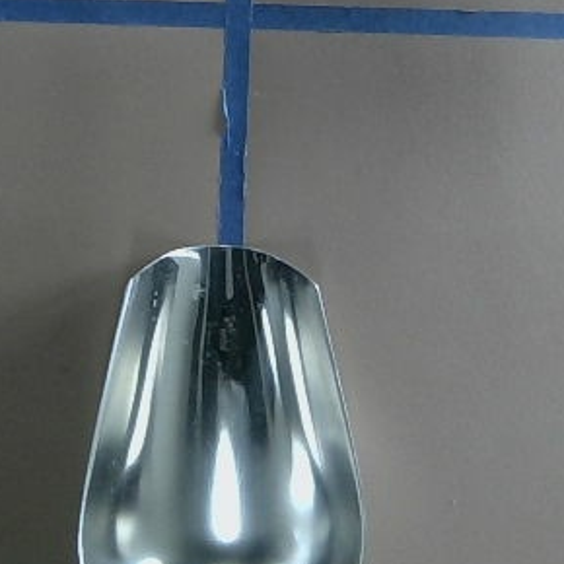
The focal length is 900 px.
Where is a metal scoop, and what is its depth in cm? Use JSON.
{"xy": [220, 514], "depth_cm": 31.7}
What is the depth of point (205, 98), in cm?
34.6
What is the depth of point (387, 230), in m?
0.346
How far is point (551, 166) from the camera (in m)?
0.348
